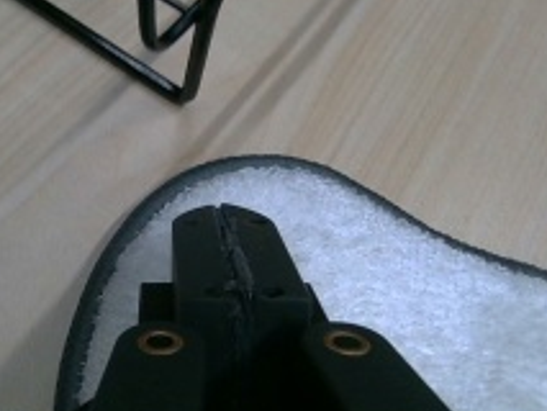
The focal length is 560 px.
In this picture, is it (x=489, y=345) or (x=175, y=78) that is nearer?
(x=489, y=345)

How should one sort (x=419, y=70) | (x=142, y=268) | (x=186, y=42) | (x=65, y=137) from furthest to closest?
(x=419, y=70) > (x=186, y=42) > (x=65, y=137) > (x=142, y=268)

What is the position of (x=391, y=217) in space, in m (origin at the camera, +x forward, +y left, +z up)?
(0.142, -0.027, -0.003)

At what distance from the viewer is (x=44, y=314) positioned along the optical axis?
11.6cm

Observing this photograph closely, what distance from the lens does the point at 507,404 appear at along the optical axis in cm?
11.9

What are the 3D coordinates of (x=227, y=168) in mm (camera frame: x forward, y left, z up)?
(137, 12, 9)

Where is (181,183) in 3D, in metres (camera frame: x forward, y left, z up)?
(0.136, 0.023, 0.005)

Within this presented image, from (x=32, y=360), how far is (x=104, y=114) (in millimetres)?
66

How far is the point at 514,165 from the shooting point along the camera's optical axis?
173mm

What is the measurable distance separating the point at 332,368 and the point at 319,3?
0.461ft

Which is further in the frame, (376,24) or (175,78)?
(376,24)

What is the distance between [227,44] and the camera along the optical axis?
16.5 centimetres

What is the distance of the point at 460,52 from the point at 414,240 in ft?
0.26

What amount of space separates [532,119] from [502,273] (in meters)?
0.06

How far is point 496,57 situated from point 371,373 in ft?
0.50

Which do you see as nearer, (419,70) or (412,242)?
(412,242)

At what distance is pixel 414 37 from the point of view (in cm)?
18.6

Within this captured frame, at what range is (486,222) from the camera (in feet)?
0.53

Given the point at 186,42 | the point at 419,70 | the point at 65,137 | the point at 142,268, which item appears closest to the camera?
the point at 142,268

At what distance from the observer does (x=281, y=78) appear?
16.4 centimetres

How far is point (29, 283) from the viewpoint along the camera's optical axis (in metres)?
0.12

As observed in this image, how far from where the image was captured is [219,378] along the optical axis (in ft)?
0.26

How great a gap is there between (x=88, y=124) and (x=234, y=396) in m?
0.09
